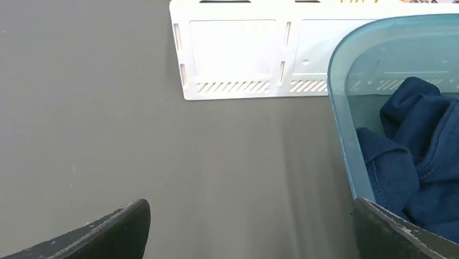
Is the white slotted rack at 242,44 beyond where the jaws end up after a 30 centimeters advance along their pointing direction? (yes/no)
No.
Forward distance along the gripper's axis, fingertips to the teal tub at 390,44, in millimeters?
About 152 millimeters.
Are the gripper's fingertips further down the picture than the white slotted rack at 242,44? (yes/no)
Yes.
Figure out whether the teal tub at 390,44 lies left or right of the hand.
For the teal tub at 390,44, it's right.
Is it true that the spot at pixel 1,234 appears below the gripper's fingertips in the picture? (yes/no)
Yes.
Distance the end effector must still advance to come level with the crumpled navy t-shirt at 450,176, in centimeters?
I'd say 4.7 centimeters.
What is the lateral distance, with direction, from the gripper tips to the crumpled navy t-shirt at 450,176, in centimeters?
About 12.4 centimeters right.
